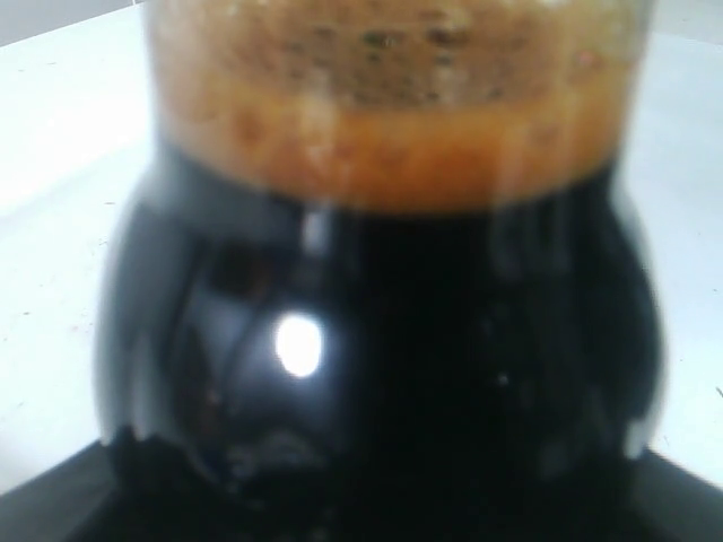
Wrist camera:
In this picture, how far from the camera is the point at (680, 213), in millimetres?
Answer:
345 mm
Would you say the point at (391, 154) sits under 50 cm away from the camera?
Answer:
Yes
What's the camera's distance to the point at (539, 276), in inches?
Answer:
12.3 in
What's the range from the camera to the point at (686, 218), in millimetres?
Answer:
342 mm
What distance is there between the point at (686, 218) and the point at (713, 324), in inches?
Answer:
3.6 in
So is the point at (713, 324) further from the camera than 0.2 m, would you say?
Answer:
Yes
